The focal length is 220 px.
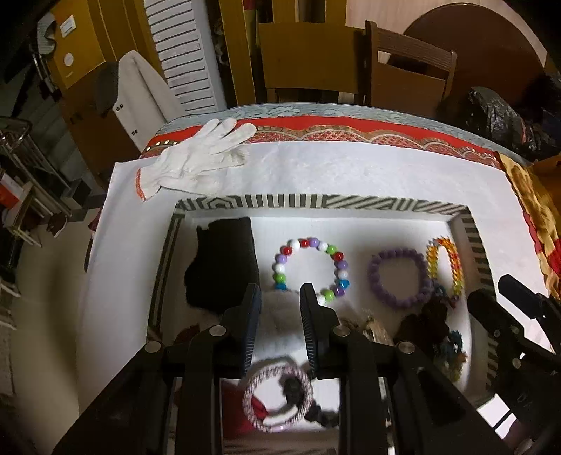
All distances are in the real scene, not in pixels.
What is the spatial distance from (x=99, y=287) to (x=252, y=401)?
0.742 feet

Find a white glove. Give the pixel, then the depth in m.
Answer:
(196, 161), 0.268 m

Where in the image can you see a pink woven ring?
[277, 397]

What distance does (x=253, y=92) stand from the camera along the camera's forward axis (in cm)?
73.1

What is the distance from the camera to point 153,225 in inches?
9.13

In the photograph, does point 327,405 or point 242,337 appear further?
point 327,405

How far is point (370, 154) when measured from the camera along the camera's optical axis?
27.4 cm

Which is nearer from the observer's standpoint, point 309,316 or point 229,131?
point 309,316

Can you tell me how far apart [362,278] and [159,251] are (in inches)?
8.53

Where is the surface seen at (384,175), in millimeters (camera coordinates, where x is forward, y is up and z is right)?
(254, 79, 137)

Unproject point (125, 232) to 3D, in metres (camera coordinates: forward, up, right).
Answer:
(0.230, 0.003, -0.205)

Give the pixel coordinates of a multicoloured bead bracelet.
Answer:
(310, 270)

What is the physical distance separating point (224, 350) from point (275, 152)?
259 mm

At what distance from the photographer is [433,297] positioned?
164 millimetres

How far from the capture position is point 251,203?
205 mm

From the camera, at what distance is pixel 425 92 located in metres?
0.528

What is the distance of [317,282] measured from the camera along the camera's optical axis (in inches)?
7.50

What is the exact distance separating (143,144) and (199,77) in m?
0.345

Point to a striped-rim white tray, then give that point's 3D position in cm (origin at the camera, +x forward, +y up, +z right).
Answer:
(316, 202), at (20.0, 3.1, 3.3)

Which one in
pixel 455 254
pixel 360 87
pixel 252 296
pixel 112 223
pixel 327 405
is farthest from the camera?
pixel 360 87

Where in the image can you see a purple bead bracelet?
(400, 278)

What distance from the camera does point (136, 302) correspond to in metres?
0.187

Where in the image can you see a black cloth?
[224, 266]
